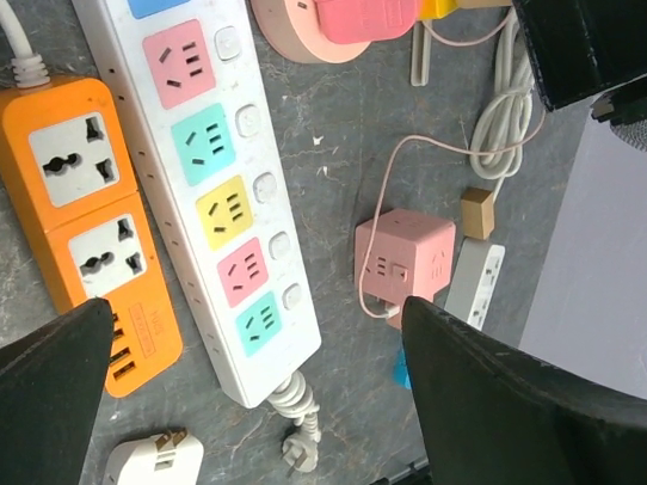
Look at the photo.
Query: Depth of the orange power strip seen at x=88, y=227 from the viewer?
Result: Somewhere near 23.5 cm.
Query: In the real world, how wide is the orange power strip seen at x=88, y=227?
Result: About 5.5 cm.
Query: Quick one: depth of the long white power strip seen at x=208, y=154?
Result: 27.1 cm.
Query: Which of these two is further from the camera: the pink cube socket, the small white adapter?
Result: My answer is the pink cube socket.
